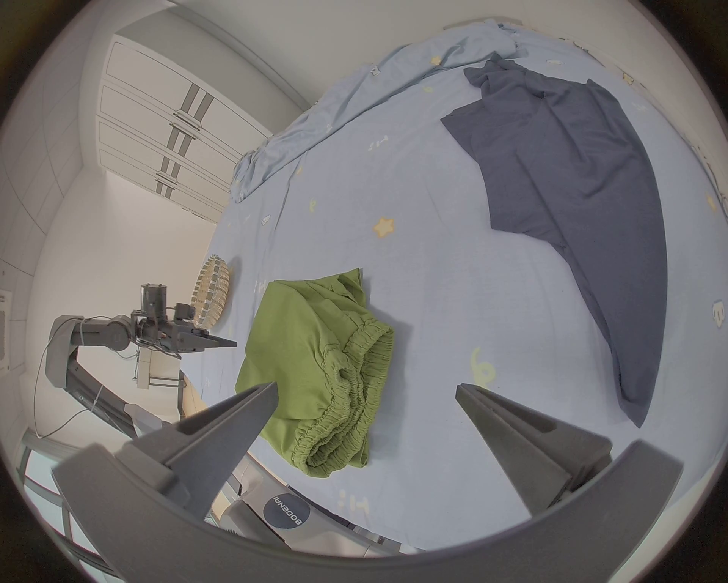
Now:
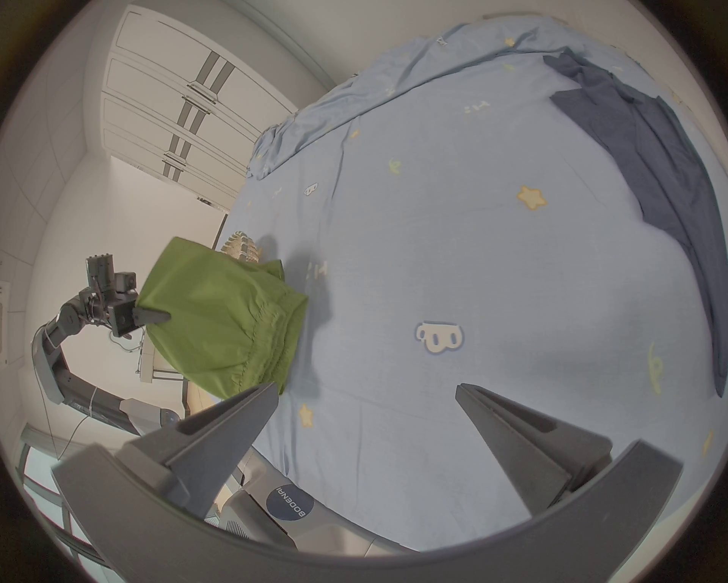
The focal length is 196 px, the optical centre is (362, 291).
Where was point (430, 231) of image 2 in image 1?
[318, 259]
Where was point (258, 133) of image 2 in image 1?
[239, 157]
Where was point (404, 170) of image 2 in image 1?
[316, 209]
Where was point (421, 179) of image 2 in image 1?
[323, 217]
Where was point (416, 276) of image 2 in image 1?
hidden
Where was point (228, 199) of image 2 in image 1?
[216, 214]
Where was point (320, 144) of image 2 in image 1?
[279, 177]
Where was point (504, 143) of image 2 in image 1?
[383, 178]
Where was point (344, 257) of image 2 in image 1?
[274, 278]
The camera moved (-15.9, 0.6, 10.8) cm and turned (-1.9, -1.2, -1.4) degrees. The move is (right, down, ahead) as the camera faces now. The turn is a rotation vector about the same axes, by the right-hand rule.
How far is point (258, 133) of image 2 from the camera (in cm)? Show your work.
Same point in image 1: (239, 157)
Lens distortion: too large to triangulate
Depth by eye ≈ 101.2 cm
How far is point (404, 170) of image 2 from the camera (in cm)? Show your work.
Same point in image 1: (316, 209)
Lens distortion: too large to triangulate
Depth by eye ≈ 29.6 cm
